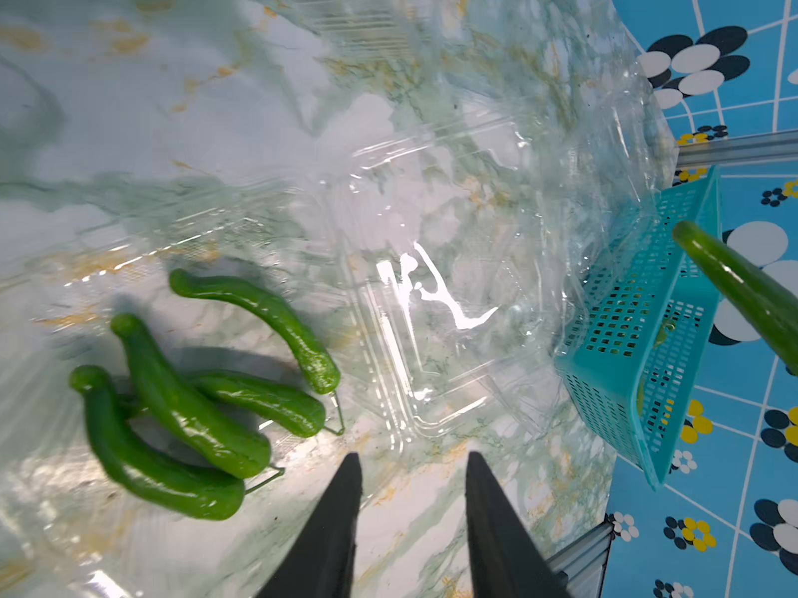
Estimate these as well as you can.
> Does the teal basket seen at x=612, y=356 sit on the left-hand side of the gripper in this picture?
No.
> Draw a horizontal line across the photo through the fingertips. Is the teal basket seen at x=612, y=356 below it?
No.
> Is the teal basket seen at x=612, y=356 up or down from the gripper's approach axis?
Shift down.
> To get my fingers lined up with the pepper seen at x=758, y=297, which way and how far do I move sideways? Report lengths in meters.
That's 0.159 m right.
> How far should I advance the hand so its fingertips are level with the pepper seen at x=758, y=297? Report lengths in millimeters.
69 mm in the pointing direction.
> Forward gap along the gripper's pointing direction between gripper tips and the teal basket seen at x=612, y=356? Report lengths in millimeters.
About 223 mm, forward only.
